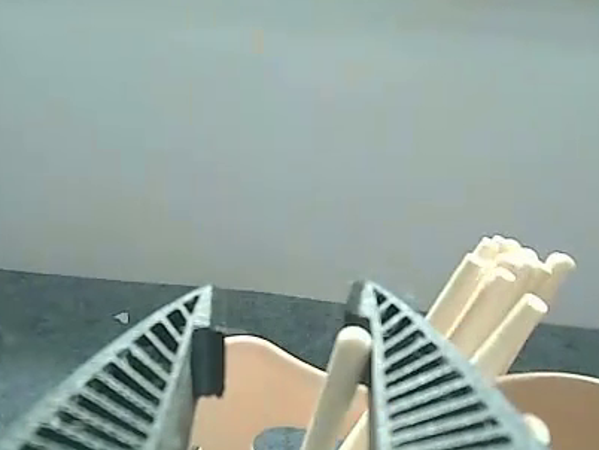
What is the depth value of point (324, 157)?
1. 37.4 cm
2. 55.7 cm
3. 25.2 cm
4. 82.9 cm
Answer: 2.
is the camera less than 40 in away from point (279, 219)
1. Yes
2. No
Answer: 1.
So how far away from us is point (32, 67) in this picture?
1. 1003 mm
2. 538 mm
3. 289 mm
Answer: 2.
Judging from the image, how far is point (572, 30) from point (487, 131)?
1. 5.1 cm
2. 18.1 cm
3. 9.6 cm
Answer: 3.
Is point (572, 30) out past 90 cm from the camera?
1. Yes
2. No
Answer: 2.
